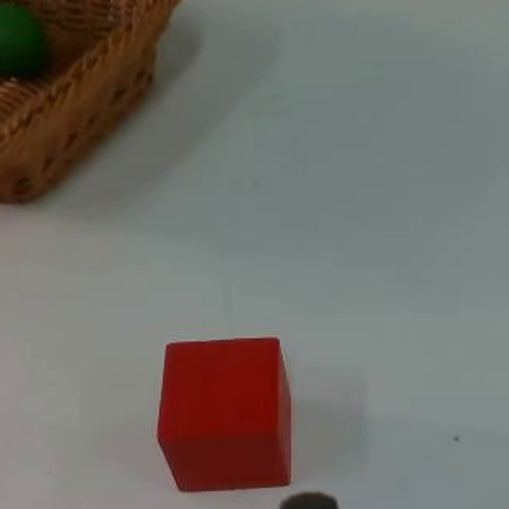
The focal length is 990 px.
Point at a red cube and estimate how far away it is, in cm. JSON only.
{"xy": [223, 433], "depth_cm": 39.9}
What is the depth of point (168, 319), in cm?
50.2
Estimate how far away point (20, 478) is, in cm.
44.6
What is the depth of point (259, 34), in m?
0.650
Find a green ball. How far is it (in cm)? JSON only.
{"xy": [5, 39], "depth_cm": 57.5}
